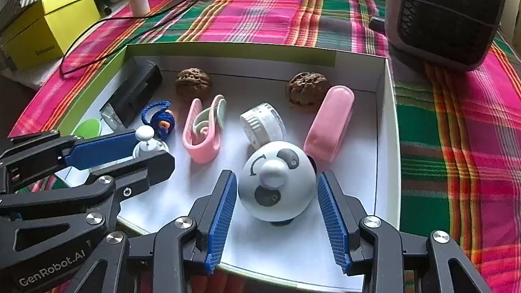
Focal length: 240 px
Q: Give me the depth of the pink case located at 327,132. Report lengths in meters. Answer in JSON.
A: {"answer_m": 0.133}
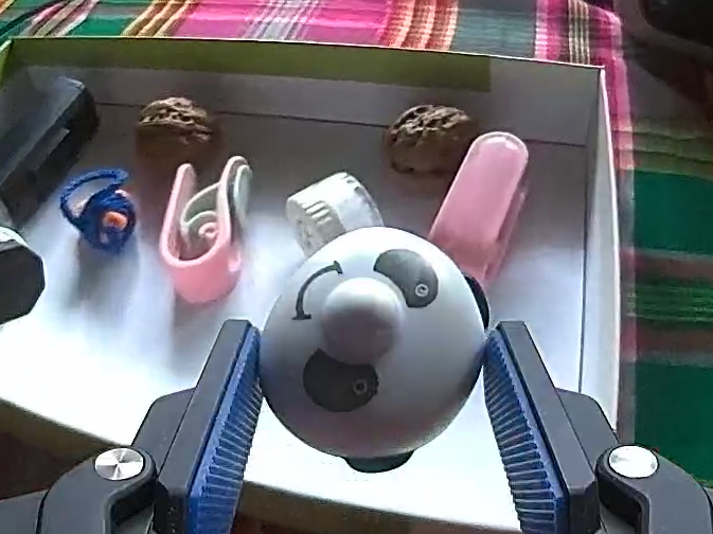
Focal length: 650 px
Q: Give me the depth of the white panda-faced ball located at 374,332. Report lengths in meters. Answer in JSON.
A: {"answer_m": 0.108}
